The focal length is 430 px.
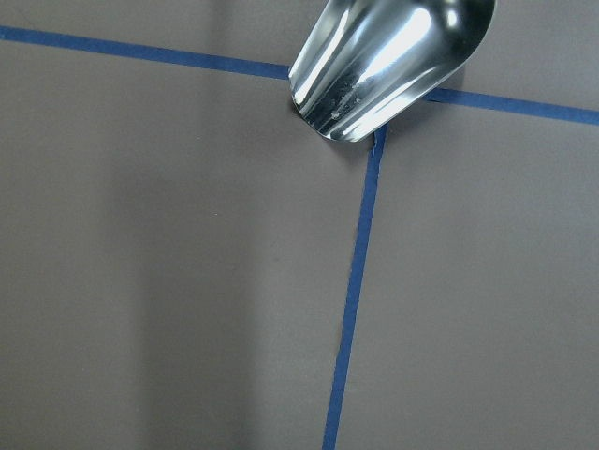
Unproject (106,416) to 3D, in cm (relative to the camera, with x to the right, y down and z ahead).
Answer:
(-15.6, 15.5, 34.7)

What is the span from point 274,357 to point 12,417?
8.62 inches

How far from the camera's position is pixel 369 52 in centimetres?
29.5

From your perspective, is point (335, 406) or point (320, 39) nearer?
point (320, 39)

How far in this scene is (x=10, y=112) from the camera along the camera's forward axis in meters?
0.326

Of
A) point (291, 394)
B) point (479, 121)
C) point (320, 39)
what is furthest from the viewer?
point (291, 394)

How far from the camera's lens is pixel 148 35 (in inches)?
12.57

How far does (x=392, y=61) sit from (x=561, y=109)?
0.134 m

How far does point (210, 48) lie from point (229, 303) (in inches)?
7.57

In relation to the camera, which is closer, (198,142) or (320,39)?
(320,39)

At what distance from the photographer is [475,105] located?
31.9 cm

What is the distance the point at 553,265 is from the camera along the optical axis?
1.081ft

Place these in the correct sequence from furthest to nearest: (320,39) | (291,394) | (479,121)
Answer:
(291,394)
(479,121)
(320,39)

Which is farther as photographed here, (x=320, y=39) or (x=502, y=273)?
(x=502, y=273)

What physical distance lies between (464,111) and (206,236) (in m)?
0.215

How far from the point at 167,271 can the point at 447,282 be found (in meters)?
0.216

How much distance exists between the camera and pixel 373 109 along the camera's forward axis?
30.0 centimetres

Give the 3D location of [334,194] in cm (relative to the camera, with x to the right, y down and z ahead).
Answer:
(2.6, -2.2, 32.7)

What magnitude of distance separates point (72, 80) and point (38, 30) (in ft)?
0.144

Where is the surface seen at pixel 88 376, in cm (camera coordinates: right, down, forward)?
(-16.9, 12.1, 34.4)

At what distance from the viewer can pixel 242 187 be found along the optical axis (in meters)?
0.328

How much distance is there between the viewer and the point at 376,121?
0.301 meters

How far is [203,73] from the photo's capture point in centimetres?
32.1
